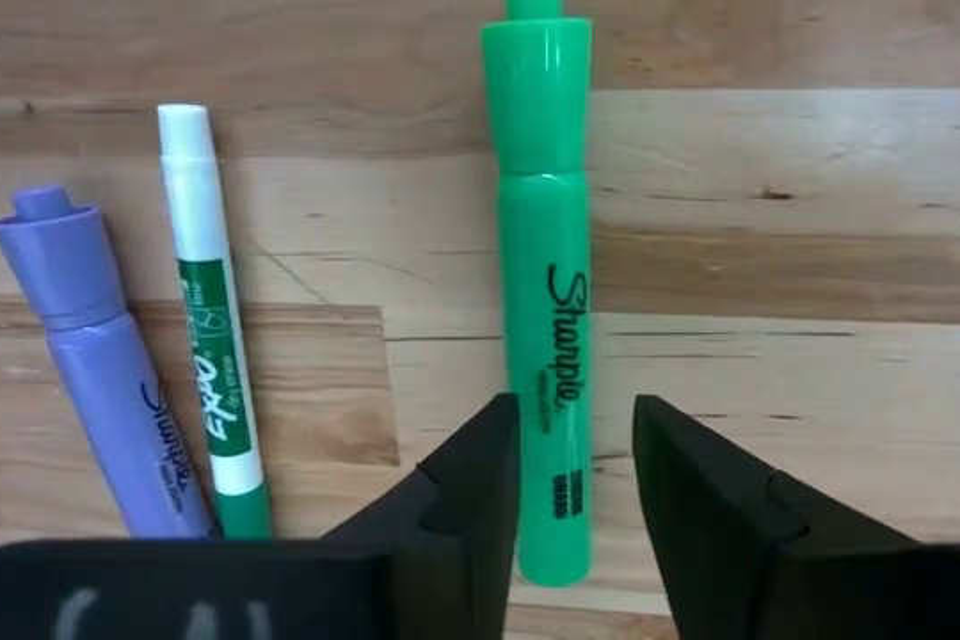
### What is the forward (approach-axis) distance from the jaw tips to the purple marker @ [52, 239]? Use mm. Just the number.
15

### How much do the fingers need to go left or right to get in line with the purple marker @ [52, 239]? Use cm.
10.5 to the left

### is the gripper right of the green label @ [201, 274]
Yes.

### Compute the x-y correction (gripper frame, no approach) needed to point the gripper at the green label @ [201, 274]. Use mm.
79 to the left and 25 up

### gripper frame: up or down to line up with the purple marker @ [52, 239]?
up

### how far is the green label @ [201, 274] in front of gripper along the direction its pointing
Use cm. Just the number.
1.9

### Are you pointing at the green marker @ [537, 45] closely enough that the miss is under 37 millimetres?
No.

